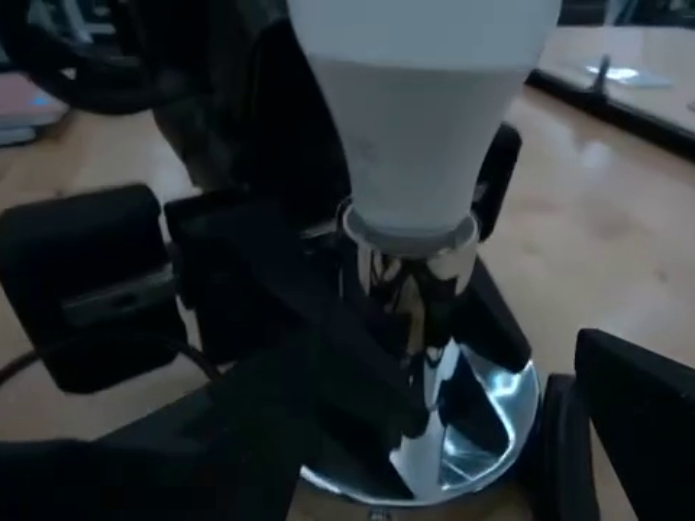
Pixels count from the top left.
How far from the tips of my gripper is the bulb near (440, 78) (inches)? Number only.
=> 2.3
